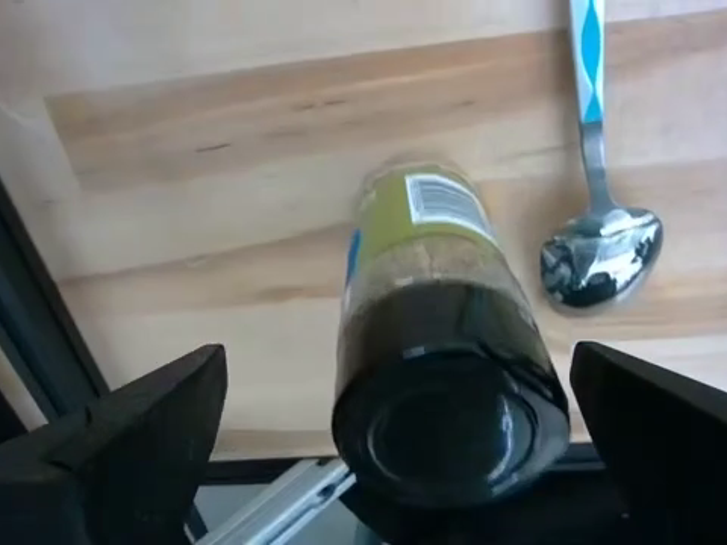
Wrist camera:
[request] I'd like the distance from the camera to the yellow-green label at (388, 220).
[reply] Around 13.4 centimetres.
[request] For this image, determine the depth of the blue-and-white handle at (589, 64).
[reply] Around 15.0 centimetres.
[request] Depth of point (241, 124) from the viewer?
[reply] Around 17.2 centimetres.
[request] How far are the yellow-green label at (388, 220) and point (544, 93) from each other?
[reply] Around 7.4 centimetres.
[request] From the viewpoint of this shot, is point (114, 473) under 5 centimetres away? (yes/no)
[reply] No.
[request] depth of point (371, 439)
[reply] Around 9.1 centimetres.
